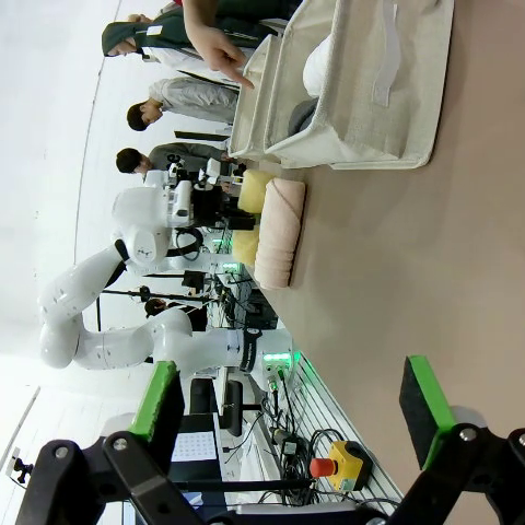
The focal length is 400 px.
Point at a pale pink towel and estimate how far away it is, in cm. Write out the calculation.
Location: (280, 221)
Opposite edges: (271, 288), (287, 181)
Size in pixels = sqrt((287 - 271)^2 + (288 - 181)^2) = 108 px
Physical size ≈ 20.9 cm
Depth = focal length * physical size / size in pixels = 400 * 20.9 / 108 = 77.4 cm
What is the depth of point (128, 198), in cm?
80.3
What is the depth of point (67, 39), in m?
3.89
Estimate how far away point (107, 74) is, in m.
4.30
